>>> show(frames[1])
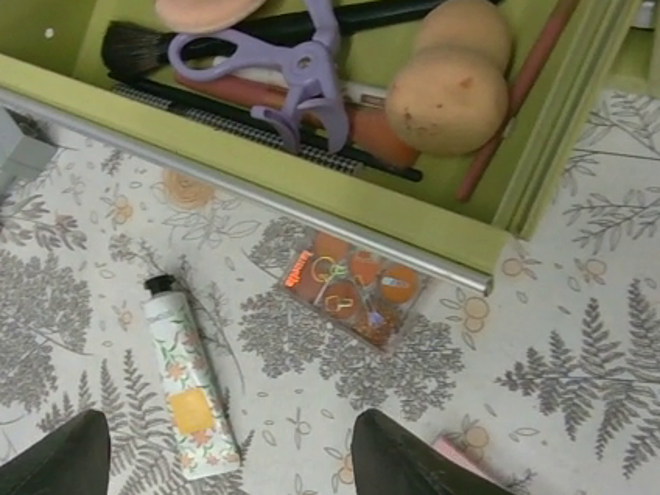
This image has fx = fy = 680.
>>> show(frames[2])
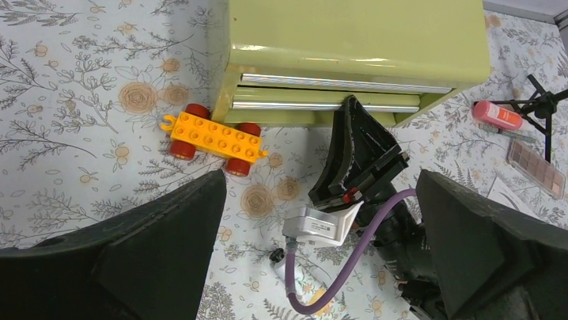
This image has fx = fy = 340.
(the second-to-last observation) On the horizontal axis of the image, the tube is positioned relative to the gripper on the left.
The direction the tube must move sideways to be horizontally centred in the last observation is left.
